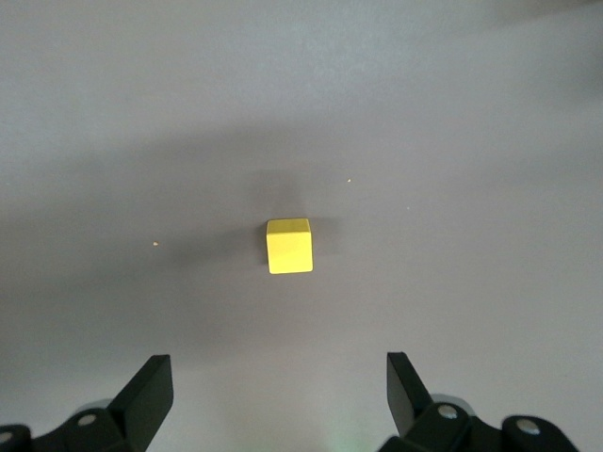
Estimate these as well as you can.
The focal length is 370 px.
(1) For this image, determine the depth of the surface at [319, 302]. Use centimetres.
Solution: 49.3 centimetres.
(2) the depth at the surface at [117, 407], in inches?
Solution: 4.5 inches.
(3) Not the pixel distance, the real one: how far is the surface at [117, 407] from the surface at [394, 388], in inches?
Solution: 3.8 inches.
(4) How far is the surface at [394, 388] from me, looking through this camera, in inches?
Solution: 5.5 inches.
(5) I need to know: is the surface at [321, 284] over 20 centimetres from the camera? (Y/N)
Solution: Y.
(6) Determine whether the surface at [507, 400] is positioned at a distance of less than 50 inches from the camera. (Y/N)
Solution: Y.
